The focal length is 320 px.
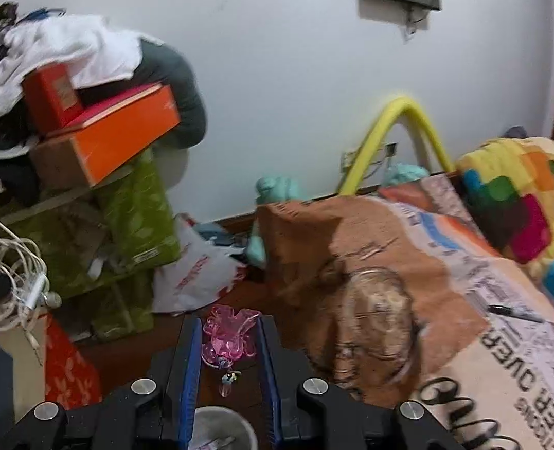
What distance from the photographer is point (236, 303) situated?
1031 millimetres

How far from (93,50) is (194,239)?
0.622 m

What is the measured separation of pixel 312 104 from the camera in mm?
1155

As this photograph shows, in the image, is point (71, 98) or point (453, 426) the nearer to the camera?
point (453, 426)

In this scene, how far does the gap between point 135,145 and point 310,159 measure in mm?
875

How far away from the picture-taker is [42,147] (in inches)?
16.50

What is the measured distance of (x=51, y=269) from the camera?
578 mm

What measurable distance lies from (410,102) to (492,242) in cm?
83.7

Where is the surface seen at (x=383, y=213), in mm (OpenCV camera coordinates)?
(193, -22, 547)

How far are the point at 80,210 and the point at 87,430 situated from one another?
630 mm

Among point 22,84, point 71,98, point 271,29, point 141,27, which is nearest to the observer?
point 22,84

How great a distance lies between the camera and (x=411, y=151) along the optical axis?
148.9 centimetres

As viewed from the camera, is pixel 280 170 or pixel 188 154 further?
pixel 280 170

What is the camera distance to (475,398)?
302 millimetres

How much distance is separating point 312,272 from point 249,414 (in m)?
0.489

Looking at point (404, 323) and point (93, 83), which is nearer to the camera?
point (404, 323)

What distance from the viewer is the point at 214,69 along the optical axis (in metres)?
0.955

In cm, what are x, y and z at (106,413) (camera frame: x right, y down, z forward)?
(-3.9, 4.5, 5.7)

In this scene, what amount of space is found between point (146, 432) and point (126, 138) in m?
0.535

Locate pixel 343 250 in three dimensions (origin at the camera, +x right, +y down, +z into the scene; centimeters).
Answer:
(10.2, 3.7, 47.4)

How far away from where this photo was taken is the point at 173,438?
0.057 meters

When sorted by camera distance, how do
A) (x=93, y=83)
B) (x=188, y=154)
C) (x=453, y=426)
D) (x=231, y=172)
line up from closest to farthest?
(x=453, y=426) → (x=93, y=83) → (x=188, y=154) → (x=231, y=172)

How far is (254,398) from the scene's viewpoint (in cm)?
76.6
